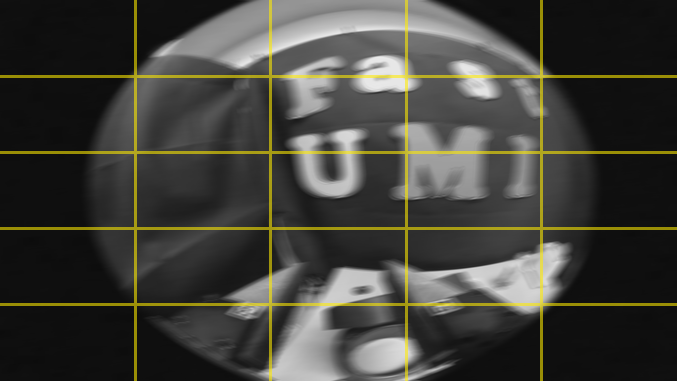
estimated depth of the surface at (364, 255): 74 cm
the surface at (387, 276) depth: 13 cm
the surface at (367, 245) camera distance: 71 cm
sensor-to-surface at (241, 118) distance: 72 cm
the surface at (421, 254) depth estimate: 63 cm
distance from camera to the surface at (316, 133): 67 cm
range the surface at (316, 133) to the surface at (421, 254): 74 cm
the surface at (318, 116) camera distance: 64 cm
